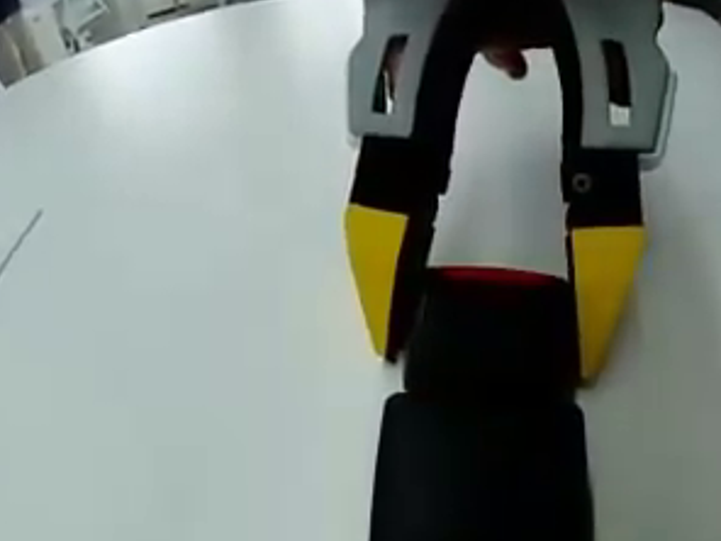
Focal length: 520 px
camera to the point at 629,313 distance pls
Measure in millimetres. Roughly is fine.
Approximately 167 millimeters.
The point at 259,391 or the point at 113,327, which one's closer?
The point at 259,391.
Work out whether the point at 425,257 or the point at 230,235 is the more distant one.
The point at 230,235.
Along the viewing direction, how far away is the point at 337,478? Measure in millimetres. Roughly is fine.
Approximately 142 millimeters.
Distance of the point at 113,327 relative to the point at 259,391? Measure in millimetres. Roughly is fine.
Approximately 84 millimeters.
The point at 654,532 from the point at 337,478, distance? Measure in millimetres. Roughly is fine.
Approximately 94 millimeters.
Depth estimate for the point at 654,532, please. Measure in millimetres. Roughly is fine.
Approximately 111 millimeters.
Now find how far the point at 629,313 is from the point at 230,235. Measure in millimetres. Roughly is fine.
Approximately 173 millimeters.
